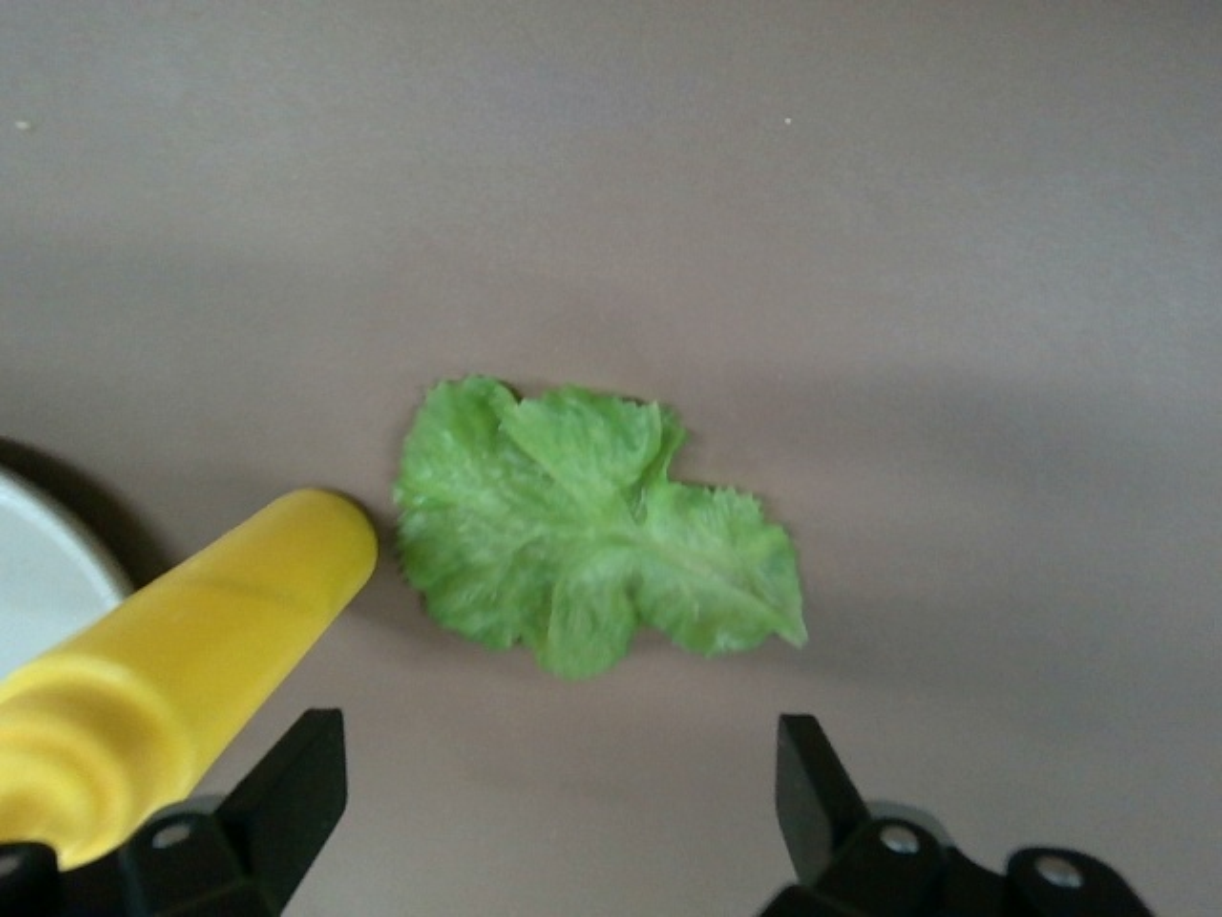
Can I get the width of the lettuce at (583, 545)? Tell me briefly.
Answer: From the image, the width of the lettuce at (583, 545) is estimated at 0.137 m.
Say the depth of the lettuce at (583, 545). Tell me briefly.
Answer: The range from the camera to the lettuce at (583, 545) is 0.277 m.
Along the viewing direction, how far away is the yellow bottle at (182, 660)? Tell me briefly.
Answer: The yellow bottle at (182, 660) lies at roughly 0.174 m from the camera.
